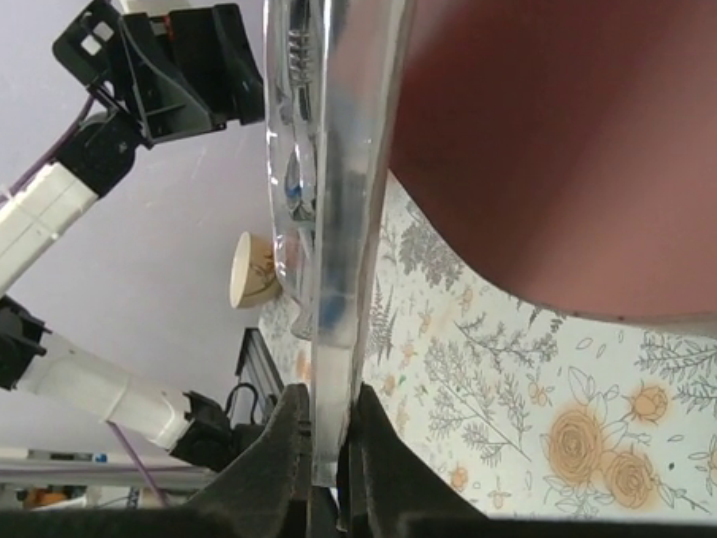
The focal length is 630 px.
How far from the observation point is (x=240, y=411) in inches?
42.49

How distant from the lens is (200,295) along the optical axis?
104.3 centimetres

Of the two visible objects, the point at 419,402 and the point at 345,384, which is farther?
the point at 419,402

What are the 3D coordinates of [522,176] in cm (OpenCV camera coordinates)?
(2.7, -1.5, 10.3)

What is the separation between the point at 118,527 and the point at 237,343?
1091mm

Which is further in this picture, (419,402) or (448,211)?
(419,402)

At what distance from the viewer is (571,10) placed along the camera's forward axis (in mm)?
99

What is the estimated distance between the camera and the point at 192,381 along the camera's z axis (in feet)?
3.585

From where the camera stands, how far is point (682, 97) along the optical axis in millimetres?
77

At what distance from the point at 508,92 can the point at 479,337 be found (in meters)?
0.350

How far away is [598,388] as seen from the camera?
1.100 feet

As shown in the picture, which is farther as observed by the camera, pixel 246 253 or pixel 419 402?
pixel 246 253

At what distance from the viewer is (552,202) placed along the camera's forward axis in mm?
95

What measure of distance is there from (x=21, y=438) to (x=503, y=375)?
923 millimetres

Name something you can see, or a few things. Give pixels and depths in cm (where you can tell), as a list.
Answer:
- pink board [627,103]: 8.5 cm
- pack [345,167]

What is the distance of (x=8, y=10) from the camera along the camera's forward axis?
0.834 m

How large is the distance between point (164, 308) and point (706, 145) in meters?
1.028

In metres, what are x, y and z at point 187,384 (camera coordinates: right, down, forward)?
(-0.304, 0.206, 1.092)
